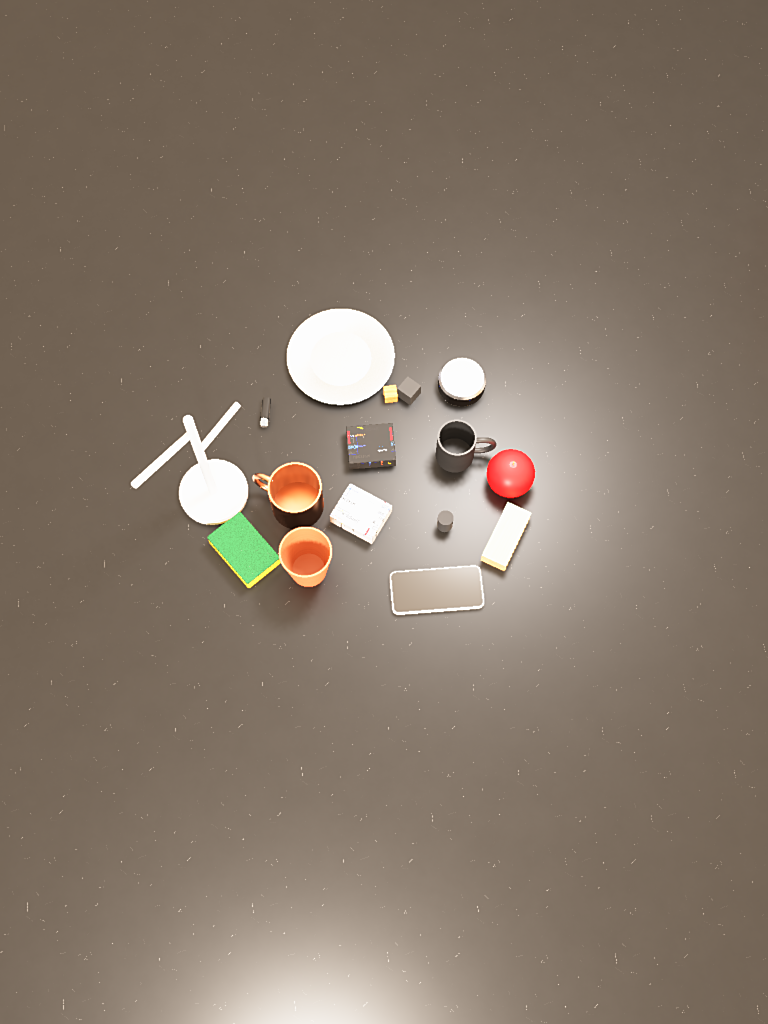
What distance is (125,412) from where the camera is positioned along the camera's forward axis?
6.990 feet

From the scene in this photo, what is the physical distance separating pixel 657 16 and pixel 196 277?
1107mm

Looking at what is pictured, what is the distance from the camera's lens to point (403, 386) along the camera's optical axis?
6.942 feet

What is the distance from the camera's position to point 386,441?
6.827ft

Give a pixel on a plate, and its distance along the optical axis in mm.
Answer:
[340, 356], 2167 mm

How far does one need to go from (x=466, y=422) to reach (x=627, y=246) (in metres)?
0.520

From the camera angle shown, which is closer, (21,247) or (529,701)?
(529,701)

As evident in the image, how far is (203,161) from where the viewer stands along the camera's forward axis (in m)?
2.321

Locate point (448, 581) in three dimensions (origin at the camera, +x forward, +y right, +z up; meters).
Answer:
(2.011, 0.109, -0.118)

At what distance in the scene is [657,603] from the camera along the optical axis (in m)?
2.007

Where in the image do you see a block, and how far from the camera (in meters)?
(506,536), 2.021 meters

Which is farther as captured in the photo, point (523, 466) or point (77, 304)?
point (77, 304)

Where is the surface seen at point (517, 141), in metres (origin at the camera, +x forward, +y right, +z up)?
(2.340, 0.263, 0.729)

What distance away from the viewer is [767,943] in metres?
1.817

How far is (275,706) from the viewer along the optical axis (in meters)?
1.944

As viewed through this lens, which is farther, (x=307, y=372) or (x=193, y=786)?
(x=307, y=372)

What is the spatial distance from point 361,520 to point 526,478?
289 mm

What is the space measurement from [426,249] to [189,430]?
2.261 feet

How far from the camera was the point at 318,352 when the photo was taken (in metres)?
2.169
